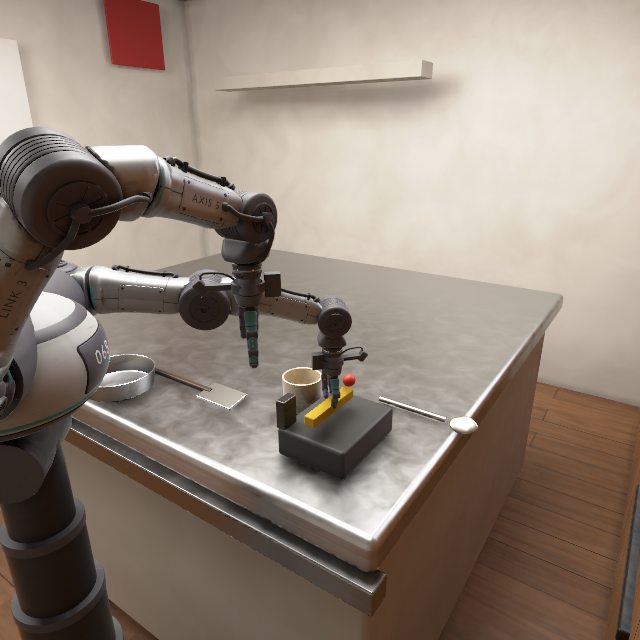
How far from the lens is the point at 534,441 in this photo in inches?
97.26

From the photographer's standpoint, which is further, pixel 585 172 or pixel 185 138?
pixel 185 138

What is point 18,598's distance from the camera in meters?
0.75

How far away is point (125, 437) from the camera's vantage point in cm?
109.2

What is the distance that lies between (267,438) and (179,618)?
27.05 inches

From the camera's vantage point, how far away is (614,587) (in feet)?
5.18

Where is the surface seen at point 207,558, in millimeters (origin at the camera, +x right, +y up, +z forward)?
(-261, -553, 1162)

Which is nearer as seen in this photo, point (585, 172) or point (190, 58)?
point (585, 172)

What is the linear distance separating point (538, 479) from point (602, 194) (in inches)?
58.65

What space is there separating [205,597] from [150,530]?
8.51 inches

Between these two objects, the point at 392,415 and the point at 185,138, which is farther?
the point at 185,138

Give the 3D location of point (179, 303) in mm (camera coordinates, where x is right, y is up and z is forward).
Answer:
(-228, 27, 812)

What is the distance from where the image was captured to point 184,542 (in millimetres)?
1201

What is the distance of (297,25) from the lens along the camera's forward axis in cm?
327.9

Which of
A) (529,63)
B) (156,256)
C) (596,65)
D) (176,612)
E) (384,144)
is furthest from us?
(156,256)

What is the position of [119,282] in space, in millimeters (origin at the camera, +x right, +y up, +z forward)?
(-321, 60, 802)

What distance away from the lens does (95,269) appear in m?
0.80

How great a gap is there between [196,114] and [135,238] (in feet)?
3.68

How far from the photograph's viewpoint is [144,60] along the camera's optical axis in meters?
3.52

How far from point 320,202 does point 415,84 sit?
1000mm

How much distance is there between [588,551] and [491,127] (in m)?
2.15

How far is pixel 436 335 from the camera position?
1548mm

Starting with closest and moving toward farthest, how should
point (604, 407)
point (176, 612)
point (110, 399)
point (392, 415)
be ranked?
point (392, 415), point (110, 399), point (176, 612), point (604, 407)
